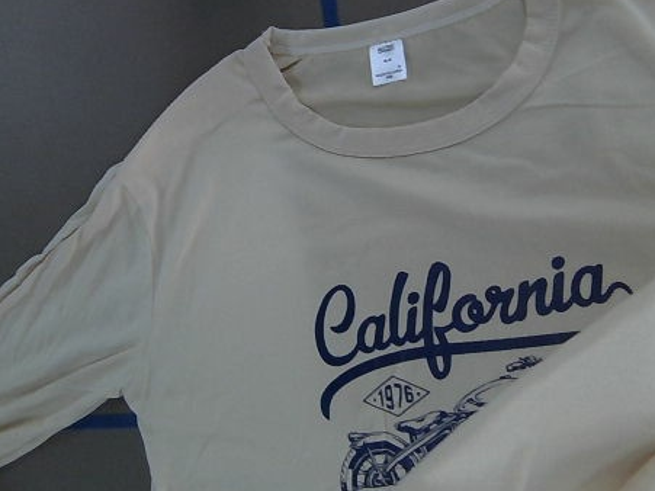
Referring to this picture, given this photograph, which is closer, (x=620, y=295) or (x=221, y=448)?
(x=620, y=295)

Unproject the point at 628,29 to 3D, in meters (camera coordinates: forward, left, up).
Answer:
(0.356, -0.158, 0.113)

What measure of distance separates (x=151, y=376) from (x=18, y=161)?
0.646 ft

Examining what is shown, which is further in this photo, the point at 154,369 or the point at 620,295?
the point at 154,369

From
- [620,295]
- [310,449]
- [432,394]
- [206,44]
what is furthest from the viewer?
[206,44]

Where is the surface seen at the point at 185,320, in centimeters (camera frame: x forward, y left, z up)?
(44.5, 9.5, -5.0)

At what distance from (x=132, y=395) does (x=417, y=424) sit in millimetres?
196

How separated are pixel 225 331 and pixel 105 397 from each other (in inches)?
4.23

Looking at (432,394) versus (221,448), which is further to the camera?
(221,448)

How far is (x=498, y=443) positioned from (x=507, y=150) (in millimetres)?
195

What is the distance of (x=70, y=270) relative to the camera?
1.571 ft

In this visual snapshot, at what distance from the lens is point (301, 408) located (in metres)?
0.414

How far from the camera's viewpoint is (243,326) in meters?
0.429

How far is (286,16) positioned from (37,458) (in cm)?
36.0

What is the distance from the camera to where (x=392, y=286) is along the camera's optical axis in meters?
0.396

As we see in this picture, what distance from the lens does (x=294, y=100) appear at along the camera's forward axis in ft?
1.374

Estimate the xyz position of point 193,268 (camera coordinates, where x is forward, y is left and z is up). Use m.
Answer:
(0.444, 0.089, -0.015)

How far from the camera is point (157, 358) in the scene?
0.452 m

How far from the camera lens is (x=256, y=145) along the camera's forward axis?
0.429 meters

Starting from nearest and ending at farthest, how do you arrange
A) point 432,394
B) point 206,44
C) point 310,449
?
1. point 432,394
2. point 310,449
3. point 206,44

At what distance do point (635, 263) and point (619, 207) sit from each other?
30 millimetres

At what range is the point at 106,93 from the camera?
470 mm

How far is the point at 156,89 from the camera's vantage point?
456 mm
